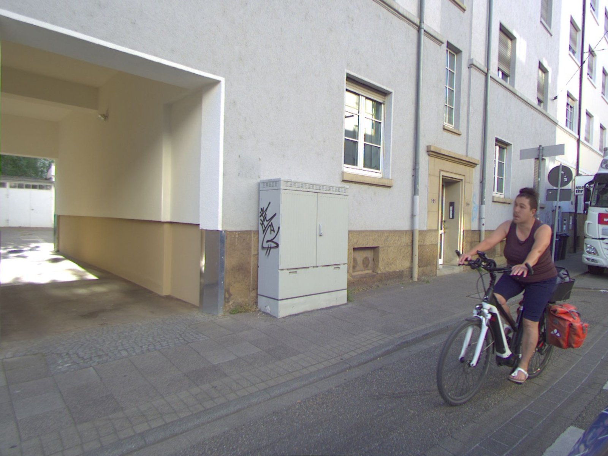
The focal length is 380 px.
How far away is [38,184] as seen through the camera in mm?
24714

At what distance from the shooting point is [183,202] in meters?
5.93

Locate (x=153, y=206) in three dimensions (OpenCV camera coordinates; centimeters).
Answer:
(-258, -36, 653)

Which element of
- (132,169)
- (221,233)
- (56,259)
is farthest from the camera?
(56,259)

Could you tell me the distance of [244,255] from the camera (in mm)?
5380

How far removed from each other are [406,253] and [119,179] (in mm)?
6252

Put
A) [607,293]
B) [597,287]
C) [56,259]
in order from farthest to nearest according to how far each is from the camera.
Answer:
[56,259] → [597,287] → [607,293]

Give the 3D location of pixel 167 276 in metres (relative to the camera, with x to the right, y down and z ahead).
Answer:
(-2.28, 0.79, 6.39)

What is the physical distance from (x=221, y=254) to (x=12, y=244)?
13688 millimetres

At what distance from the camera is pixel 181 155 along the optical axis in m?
5.96

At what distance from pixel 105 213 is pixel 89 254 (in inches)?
78.7

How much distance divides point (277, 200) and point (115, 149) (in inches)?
188

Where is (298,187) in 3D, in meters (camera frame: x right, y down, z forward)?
(-0.07, -0.55, 5.29)

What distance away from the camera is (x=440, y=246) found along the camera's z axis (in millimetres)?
9159

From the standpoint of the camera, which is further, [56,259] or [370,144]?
[56,259]

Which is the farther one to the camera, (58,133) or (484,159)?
(58,133)

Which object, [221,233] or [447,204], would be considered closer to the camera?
[221,233]

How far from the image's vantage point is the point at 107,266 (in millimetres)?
8773

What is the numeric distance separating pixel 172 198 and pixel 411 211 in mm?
4938

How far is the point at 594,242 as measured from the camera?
1059cm

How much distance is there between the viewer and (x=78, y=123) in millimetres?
10400

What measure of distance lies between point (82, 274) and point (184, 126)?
4.25m

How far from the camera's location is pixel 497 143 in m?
11.1
